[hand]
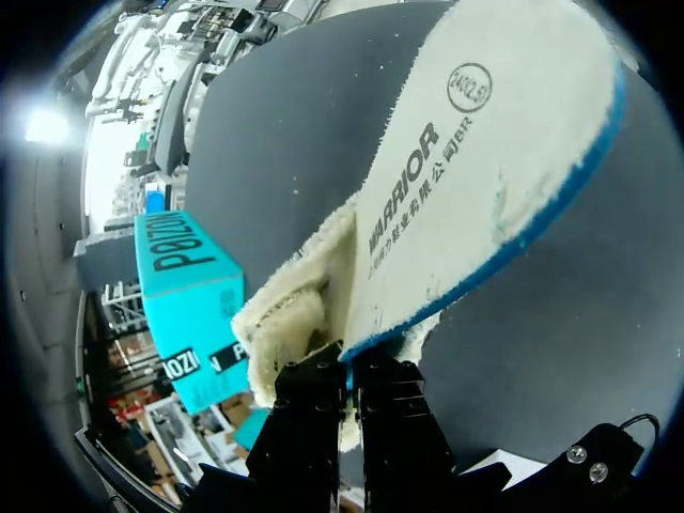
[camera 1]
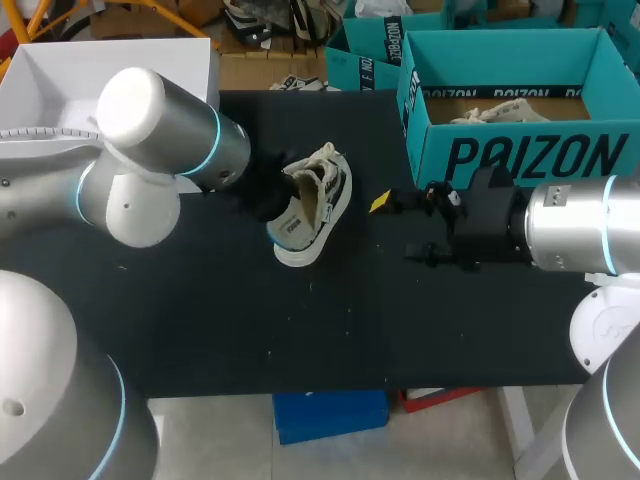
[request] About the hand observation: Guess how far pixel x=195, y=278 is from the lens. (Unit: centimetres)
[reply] It's 25.0cm away.
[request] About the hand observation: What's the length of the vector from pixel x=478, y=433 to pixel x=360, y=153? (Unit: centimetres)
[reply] It's about 26.7cm.
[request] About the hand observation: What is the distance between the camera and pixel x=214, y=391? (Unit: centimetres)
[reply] Around 31.9cm.
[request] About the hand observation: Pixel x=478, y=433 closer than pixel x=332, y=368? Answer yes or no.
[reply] No
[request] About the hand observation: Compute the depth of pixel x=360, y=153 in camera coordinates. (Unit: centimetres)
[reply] 16.5cm or so.
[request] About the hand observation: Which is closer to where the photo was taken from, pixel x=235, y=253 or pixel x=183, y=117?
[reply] Closer: pixel x=235, y=253
